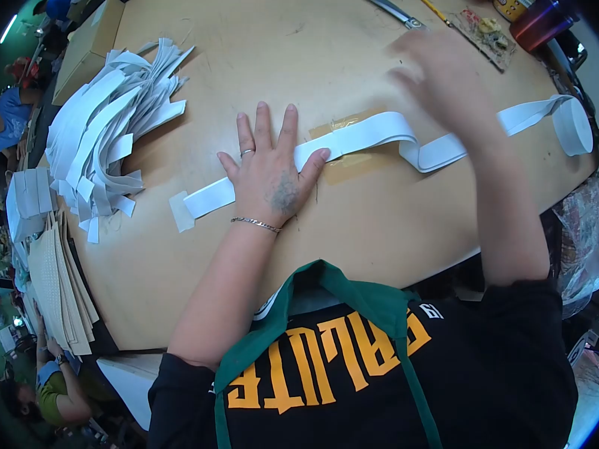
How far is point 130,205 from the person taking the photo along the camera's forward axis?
30.3cm

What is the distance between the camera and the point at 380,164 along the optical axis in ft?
0.837

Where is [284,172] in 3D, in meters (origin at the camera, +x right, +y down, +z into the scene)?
(-0.016, -0.056, 0.243)

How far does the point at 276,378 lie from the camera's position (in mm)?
158

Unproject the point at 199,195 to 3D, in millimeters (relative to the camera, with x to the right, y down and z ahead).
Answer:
(-131, -39, 282)

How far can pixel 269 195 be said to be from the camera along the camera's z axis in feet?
0.775

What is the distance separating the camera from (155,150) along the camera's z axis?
28.9cm

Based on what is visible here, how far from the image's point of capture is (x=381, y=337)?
0.588ft

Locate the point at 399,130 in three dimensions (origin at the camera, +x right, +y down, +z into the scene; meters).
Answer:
(0.100, -0.096, 0.204)

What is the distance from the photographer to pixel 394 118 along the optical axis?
0.673ft

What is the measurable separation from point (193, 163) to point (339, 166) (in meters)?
0.194

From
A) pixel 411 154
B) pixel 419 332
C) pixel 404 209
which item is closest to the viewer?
pixel 419 332

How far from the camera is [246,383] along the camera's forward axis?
15.6 centimetres

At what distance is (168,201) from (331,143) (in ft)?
0.790

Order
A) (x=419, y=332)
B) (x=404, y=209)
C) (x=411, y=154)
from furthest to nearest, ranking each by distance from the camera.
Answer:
(x=404, y=209)
(x=411, y=154)
(x=419, y=332)

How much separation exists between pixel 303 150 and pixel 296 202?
66 millimetres

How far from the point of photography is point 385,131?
0.214 m

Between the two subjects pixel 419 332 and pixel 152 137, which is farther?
pixel 152 137

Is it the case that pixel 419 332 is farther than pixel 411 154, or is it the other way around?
pixel 411 154

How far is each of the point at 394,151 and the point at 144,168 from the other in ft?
1.179

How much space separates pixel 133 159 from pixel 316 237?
318 millimetres

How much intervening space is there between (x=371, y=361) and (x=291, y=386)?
0.070 meters
